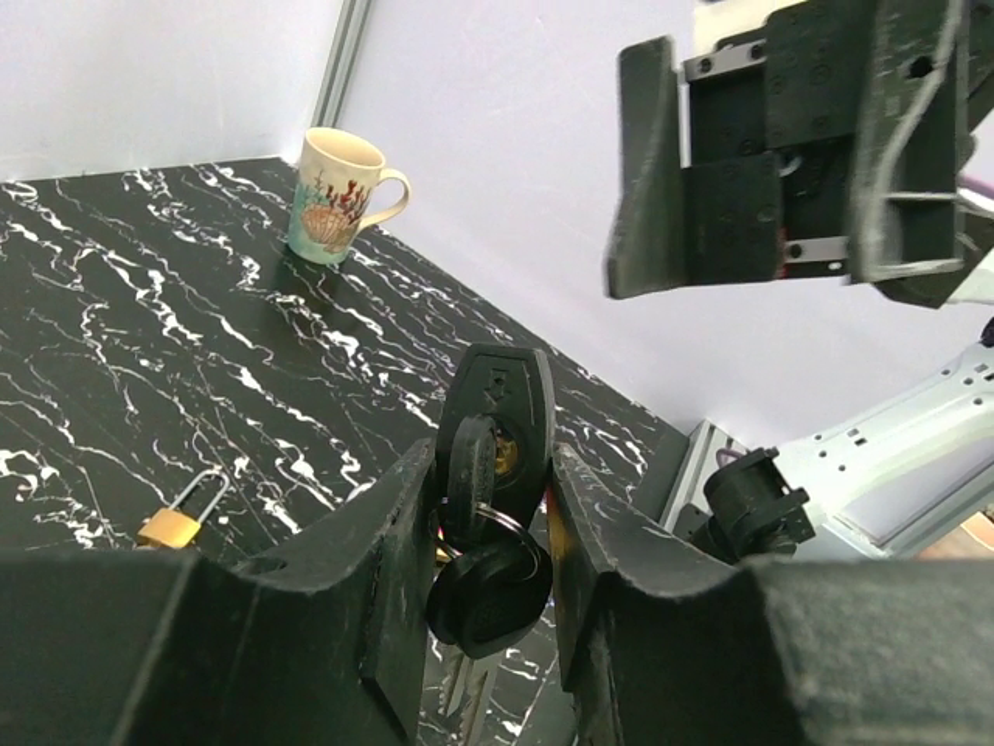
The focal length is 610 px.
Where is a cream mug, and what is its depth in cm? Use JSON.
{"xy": [339, 171], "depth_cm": 66.5}
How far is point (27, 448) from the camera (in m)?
0.41
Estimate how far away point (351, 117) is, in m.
0.92
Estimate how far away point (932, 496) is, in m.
0.76
